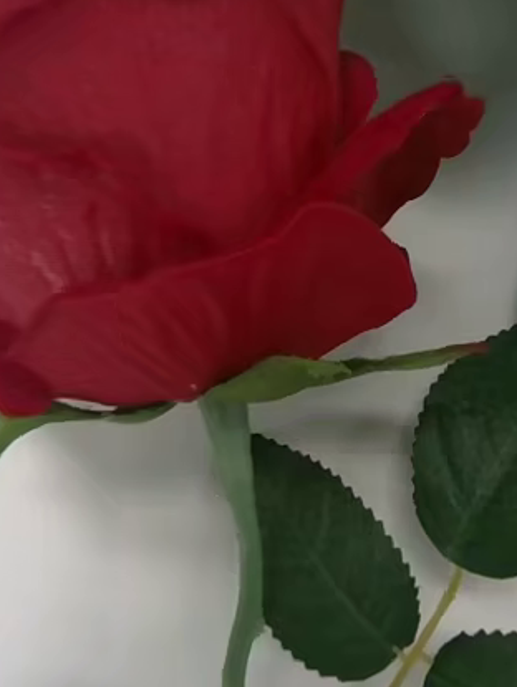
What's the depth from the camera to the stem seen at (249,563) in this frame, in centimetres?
approx. 11.6 cm

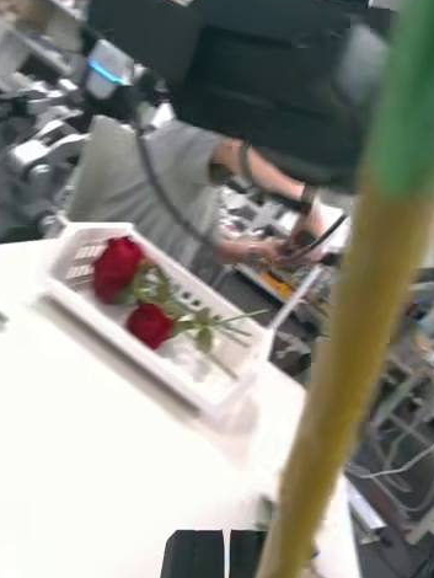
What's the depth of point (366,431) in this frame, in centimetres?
approx. 375.4 cm

